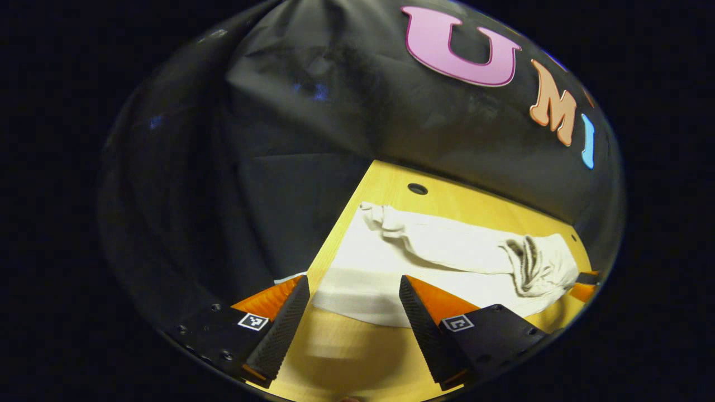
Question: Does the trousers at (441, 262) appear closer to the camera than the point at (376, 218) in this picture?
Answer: yes

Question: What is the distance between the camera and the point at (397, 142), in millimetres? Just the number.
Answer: 462

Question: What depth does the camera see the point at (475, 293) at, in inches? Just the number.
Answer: 7.6

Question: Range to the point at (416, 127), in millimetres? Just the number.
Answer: 406

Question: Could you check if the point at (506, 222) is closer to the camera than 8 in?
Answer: no

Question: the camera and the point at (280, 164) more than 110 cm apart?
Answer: no

